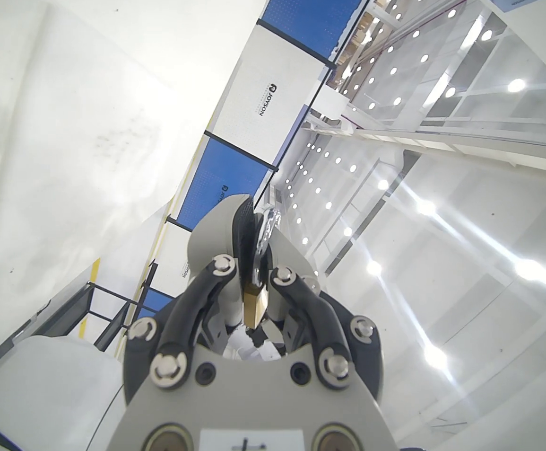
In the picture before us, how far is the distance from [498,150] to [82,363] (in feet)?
22.022

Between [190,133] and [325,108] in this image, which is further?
[325,108]

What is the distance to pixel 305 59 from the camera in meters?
2.876

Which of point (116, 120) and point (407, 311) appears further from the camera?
point (407, 311)

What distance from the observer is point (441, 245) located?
5.884 m

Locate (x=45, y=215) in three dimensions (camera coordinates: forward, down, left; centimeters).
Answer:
(19.9, -0.9, 22.4)

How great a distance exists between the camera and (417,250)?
6362mm

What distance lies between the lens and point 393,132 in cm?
729.4

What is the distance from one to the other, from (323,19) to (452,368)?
23.806ft

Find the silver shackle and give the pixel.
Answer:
(268, 223)

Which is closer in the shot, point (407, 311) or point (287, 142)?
point (287, 142)

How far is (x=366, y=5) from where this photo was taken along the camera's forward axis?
256.5cm

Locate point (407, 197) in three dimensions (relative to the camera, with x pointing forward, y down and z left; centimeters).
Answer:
(695.4, -84.5, -408.0)

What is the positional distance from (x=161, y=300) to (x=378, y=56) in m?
12.169

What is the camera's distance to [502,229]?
4845 millimetres

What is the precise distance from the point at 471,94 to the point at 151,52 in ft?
27.905

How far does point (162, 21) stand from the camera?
21.3 cm

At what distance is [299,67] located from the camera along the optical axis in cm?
291.9
